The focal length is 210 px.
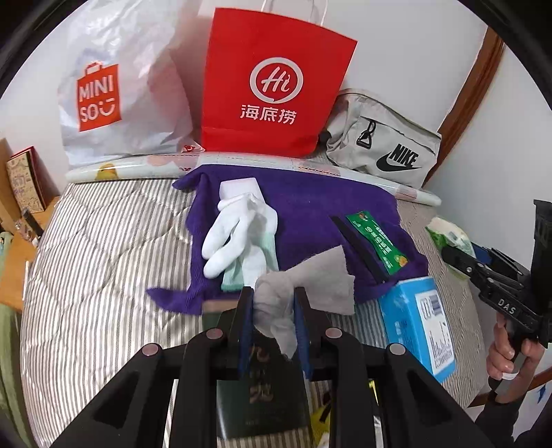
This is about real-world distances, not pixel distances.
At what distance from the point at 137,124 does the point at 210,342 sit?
31.3 centimetres

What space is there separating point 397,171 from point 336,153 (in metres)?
0.150

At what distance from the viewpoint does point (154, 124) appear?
24.9cm

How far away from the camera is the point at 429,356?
6.97 inches

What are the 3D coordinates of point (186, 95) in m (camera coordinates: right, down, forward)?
(-0.151, -0.254, 0.287)

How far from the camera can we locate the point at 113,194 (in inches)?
10.42

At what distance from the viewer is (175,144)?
299mm

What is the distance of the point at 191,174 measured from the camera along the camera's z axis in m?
0.273

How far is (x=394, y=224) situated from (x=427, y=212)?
0.255 m

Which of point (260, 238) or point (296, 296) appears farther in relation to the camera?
point (260, 238)

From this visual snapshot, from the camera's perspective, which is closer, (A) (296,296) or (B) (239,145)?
(A) (296,296)

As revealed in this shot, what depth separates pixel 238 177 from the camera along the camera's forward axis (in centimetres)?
30.5

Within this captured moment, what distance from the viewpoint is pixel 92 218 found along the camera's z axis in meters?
0.233

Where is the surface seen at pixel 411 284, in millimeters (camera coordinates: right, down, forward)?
(182, 59, 231)

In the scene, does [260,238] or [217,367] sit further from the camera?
[260,238]

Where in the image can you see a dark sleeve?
[497, 422]

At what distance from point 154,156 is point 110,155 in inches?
3.17

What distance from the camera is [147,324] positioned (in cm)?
19.0
